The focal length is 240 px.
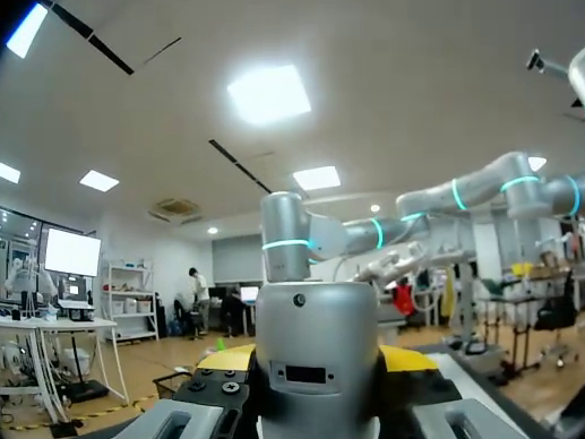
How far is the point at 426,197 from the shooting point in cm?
68.7

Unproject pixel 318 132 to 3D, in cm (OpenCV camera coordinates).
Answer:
(27.1, -98.1, 257.5)

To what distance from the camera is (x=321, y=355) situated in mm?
68

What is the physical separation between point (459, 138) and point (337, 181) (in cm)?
196.5

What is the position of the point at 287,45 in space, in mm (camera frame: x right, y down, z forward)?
(-82, -1328, 1479)

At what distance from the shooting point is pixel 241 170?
10.672 feet

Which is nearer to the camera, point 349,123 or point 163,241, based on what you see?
point 349,123

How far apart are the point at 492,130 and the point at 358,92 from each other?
186.0 cm

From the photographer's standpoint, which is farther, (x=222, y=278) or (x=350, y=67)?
(x=222, y=278)

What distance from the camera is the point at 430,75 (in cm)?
159.4

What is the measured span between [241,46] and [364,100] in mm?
1241

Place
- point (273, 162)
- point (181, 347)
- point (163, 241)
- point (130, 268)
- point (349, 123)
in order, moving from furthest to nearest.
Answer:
point (163, 241) > point (130, 268) > point (181, 347) > point (273, 162) > point (349, 123)

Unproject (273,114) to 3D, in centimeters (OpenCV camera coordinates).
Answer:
(-20.3, -99.7, 213.2)

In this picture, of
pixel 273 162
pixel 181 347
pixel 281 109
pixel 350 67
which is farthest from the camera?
pixel 181 347

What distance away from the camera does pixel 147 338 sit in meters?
3.793

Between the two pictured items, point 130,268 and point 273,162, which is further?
point 130,268

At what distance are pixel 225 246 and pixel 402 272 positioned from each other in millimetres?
4807

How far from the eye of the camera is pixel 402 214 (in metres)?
0.743

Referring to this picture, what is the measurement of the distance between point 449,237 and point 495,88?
338.8 cm

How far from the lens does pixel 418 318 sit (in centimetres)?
411.3

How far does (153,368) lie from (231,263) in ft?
11.078

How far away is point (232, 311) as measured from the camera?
16.128 ft

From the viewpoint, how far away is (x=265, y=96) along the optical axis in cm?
188.8
